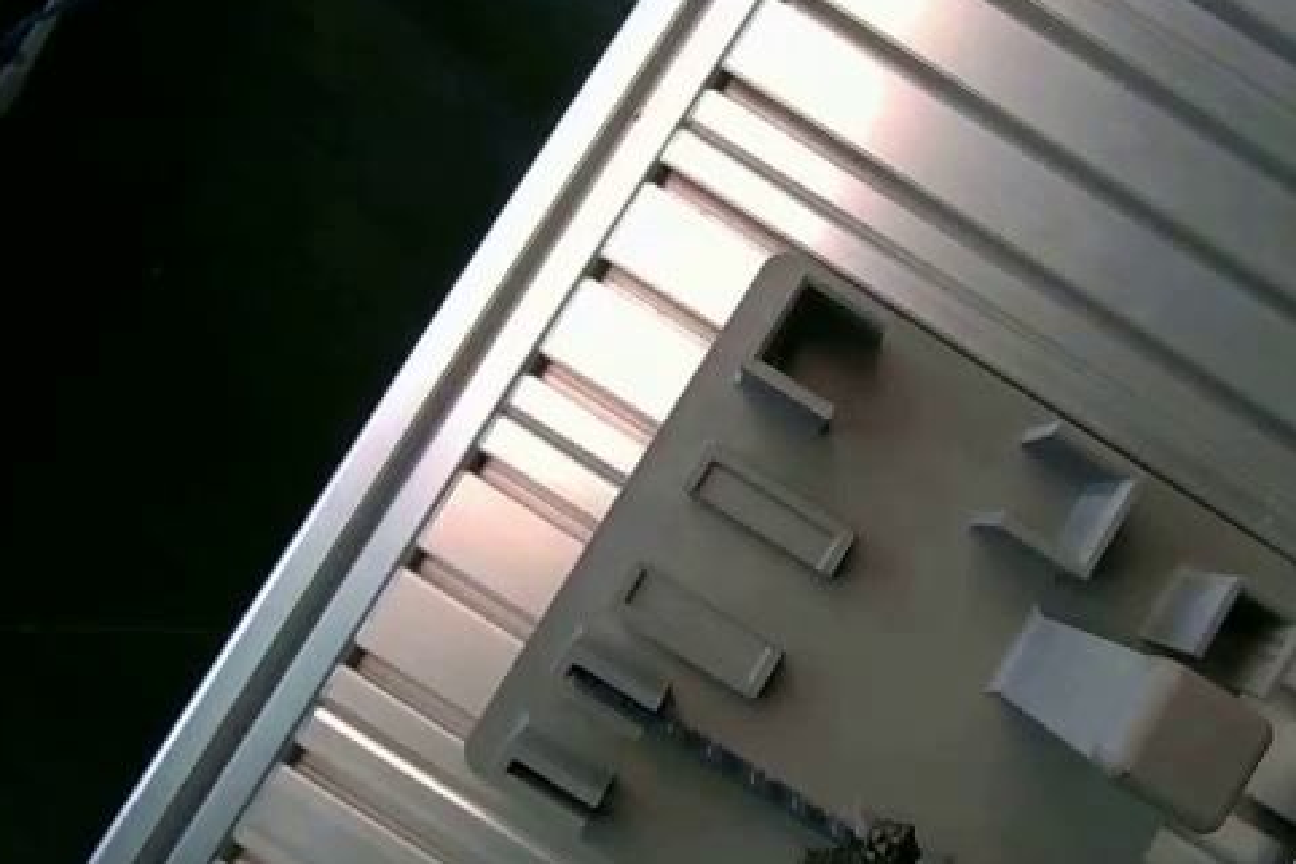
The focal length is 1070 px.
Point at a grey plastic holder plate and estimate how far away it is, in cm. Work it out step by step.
Position in the image: (800, 580)
Endpoints: (618, 504), (1146, 844)
Apparent size = sqrt((1146 - 618)^2 + (844 - 504)^2) = 628 px
Actual size ≈ 21.6 cm
Depth = focal length * actual size / apparent size = 1070 * 21.6 / 628 = 36.8 cm
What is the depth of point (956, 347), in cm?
37.4
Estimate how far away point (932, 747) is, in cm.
36.2
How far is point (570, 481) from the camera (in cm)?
37.1
